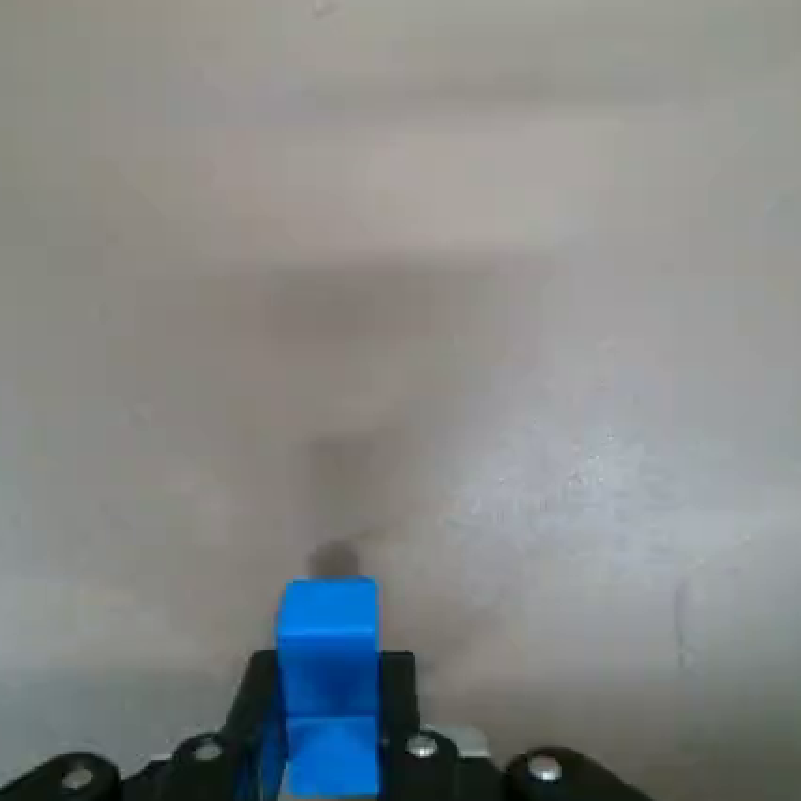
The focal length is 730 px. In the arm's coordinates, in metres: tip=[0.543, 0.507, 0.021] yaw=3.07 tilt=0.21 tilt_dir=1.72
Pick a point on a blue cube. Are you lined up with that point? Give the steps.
Blue cube: at (329, 632)
Spot straight below the gripper: (338, 682)
Offset right in the picture ≈ -0.001 m
Offset up in the picture ≈ 0.024 m
Picture right, in the arm's axes = (cos(yaw), sin(yaw)) = (cos(3.07), sin(3.07)) = (-0.997, 0.072)
Picture up, in the arm's axes = (-sin(yaw), cos(yaw)) = (-0.072, -0.997)
Move = offset right × picture right + offset up × picture up = -0.001 × (-0.997, 0.072) + 0.024 × (-0.072, -0.997) = (-0.001, -0.024) m
Target = tip + move = (0.543, 0.507) + (-0.001, -0.024) = (0.542, 0.483) m
Length of the move = √((-0.001)² + (-0.024)²) = 0.024 m
Lined up (within 0.02 m)? 0.024 ≥ 0.02, so no
